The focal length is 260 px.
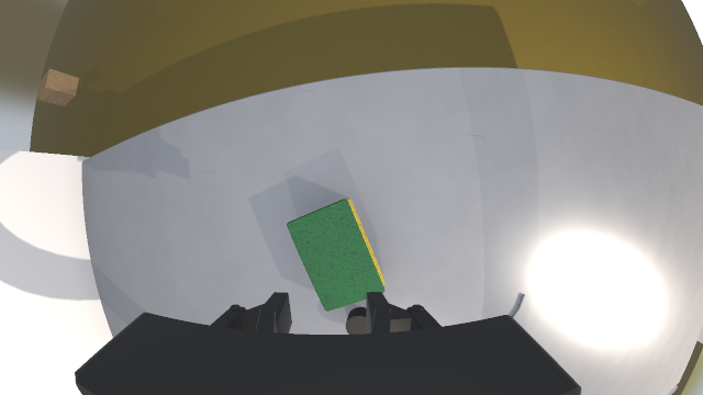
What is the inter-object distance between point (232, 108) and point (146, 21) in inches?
79.45

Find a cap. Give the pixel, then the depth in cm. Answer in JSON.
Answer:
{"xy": [357, 322], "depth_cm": 23.8}

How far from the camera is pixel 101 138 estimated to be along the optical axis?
1231 mm

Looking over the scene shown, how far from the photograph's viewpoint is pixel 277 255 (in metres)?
0.267

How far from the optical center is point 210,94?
1.112m

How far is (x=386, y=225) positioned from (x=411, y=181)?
50 millimetres

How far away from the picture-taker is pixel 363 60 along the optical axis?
1.028 meters

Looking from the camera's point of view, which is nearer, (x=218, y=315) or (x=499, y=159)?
(x=499, y=159)

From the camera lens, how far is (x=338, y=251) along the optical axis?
224mm

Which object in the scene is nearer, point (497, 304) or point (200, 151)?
point (497, 304)

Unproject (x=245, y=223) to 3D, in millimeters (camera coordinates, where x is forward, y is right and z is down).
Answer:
(270, -116, 28)

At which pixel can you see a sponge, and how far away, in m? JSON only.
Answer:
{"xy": [336, 255], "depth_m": 0.224}

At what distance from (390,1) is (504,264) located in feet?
4.171

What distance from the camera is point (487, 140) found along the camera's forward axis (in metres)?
0.240

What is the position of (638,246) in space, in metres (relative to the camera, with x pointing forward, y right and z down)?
(0.212, 0.427, 0.073)

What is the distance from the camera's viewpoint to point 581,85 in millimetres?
220

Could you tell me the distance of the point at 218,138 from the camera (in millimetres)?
271

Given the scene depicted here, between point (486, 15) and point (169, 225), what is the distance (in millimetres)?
1464
